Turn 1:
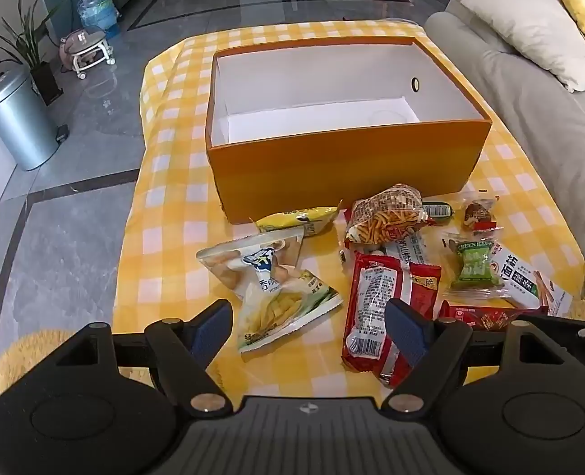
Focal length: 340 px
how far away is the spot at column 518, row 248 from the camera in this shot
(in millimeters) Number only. 336
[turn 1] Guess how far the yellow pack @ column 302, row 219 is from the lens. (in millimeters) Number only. 306
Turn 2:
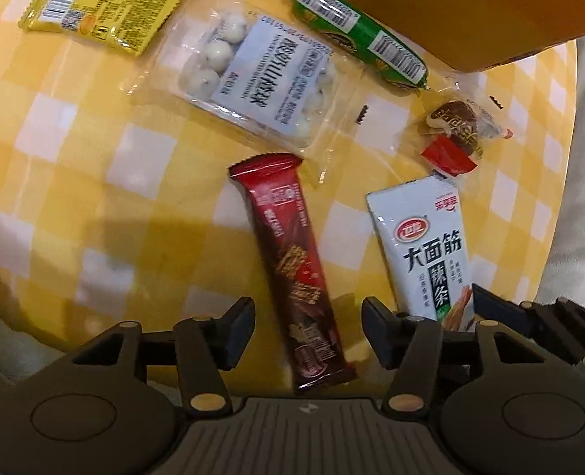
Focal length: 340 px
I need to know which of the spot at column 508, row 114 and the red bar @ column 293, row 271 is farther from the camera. spot at column 508, row 114
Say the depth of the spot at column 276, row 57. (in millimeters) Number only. 140
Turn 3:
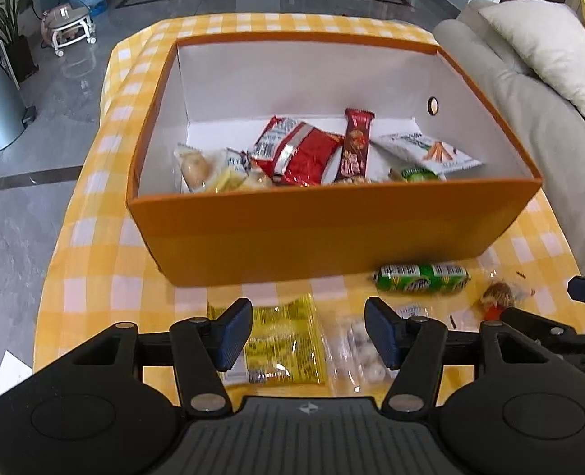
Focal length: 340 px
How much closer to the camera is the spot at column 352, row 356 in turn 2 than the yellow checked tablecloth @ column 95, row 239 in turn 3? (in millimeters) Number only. 91
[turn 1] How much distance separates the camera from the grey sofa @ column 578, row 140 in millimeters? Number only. 467
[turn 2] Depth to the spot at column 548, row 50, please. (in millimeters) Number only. 211
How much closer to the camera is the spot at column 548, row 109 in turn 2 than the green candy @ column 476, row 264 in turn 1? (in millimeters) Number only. 75
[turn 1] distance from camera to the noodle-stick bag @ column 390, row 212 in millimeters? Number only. 302
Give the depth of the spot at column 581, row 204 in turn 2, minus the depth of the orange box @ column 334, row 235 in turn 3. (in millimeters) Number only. 113
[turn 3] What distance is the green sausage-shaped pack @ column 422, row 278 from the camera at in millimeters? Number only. 258
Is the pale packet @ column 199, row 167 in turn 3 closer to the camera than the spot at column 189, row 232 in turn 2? no
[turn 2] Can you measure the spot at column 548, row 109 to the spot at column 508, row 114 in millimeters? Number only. 69
